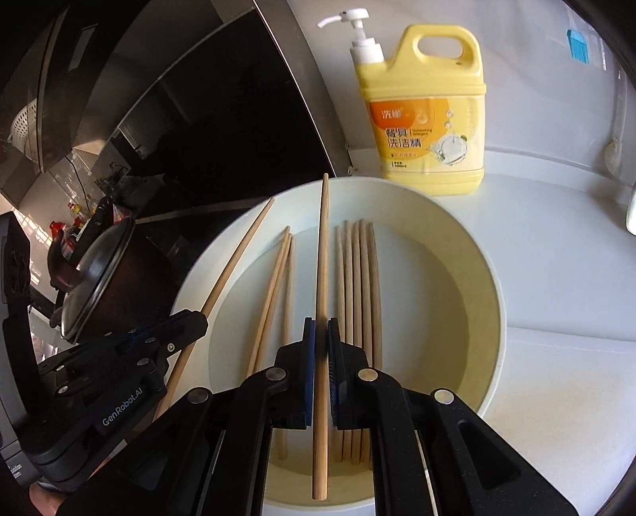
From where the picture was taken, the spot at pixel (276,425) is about 6.5 cm away.
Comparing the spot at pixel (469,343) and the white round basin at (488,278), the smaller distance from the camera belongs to the white round basin at (488,278).
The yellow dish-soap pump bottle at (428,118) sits 19.7 cm from the camera.
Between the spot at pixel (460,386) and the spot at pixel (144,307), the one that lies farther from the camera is the spot at pixel (144,307).
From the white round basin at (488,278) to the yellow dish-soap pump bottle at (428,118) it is 17.3 cm.
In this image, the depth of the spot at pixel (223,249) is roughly 26.5 cm.
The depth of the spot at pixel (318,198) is 26.0 cm.
